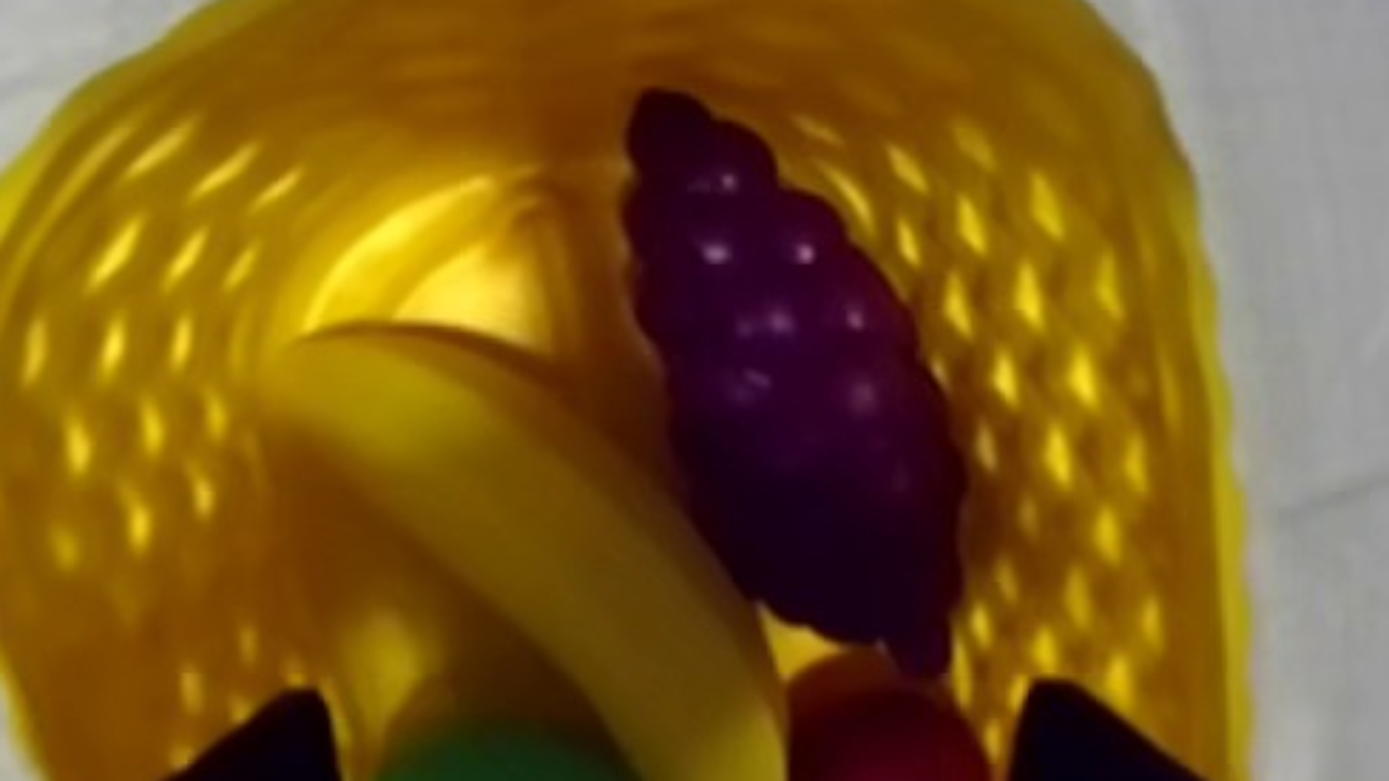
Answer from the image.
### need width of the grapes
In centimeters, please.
4.8 cm

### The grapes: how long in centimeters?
10.4 cm

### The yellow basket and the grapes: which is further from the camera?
The grapes

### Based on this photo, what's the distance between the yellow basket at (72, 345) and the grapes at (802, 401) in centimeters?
12.2 cm

